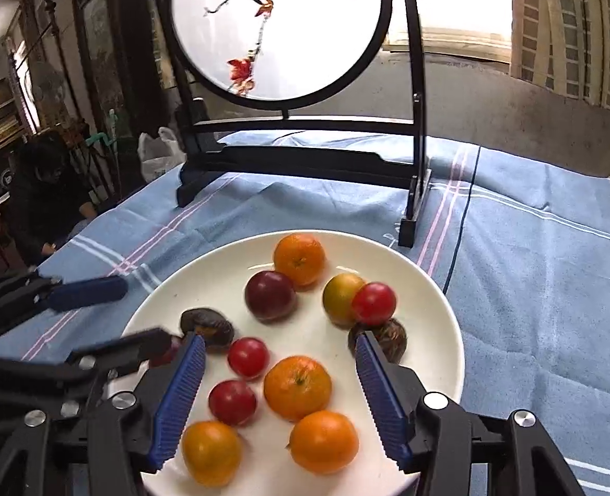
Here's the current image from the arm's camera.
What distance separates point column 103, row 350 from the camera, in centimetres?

approximately 11.9 cm

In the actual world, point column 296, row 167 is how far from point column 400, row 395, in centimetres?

approximately 37.4 cm

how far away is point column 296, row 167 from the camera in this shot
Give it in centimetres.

approximately 42.2 cm

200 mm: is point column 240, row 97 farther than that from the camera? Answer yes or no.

yes

